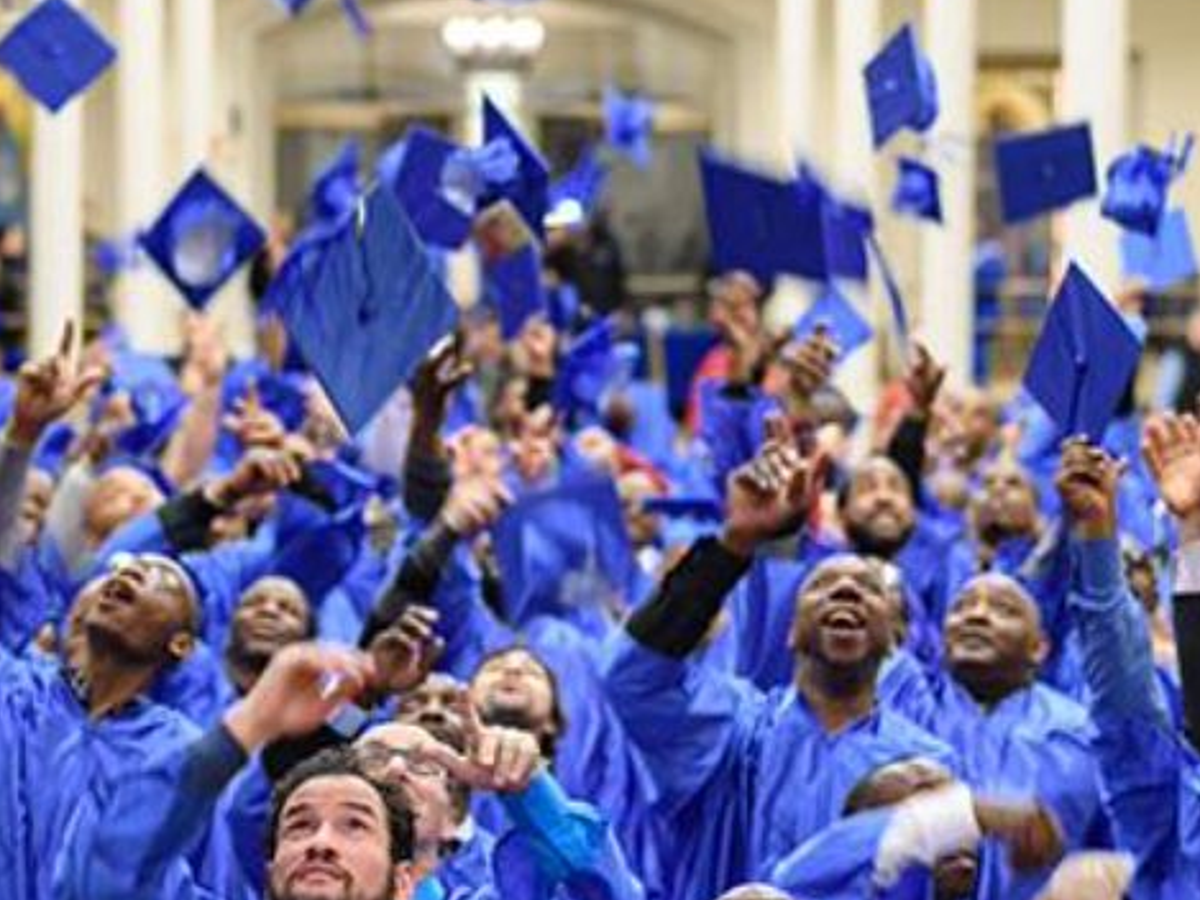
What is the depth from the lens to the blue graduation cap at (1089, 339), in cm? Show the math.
Edges: (1073, 259), (1098, 439)
True span across the line of sight: about 38.8 cm
Span in pixels = sqrt((1098 - 1073)^2 + (439 - 259)^2) = 182 px
Focal length: about 4890 px
Depth = focal length * true span / span in pixels = 4890 * 38.8 / 182 = 1042.5 cm
